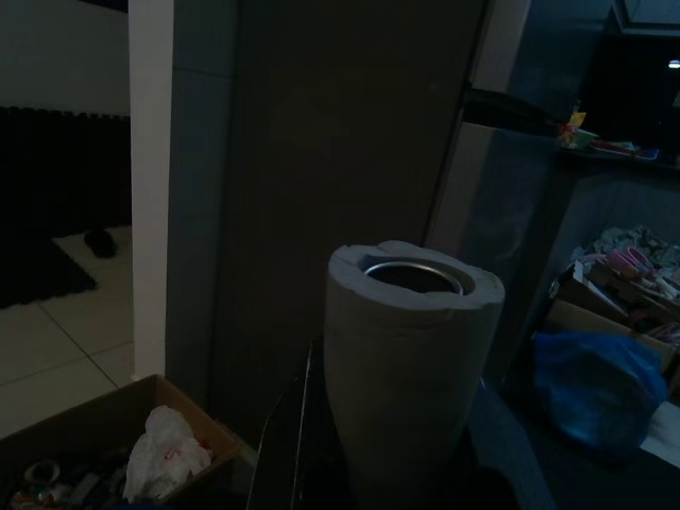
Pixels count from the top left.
Give me the depth of the broom handle near x=409, y=360. Report lengths in cm. Roughly is fine. Number only.
6

distance camera point x=167, y=468
Report lengths in cm. Roughly is fine. Number only.
90

Is point x=165, y=179 nearer to the point the photo was taken from than point x=410, y=420? Yes or no?
no

Is point x=498, y=87 or point x=172, y=211 the nearer one?
point x=498, y=87

Please report how much more distance separates the camera from point x=146, y=400 than from point x=542, y=486. Report lengths in cm. Roughly is fine. Number only.
98

In three-dimensional space, how far apart are the broom handle near x=409, y=360 and point x=172, y=211? Report lengths in cm. Roughly is fine. Number only.
94

Compute the norm of the vector from point x=146, y=400 to point x=410, y=420. Report lengths in cm. Roughly is fine. Number only.
114

Point x=498, y=87 from point x=165, y=179, distance? Report lengths in cm. Roughly is fine. Number only.
67

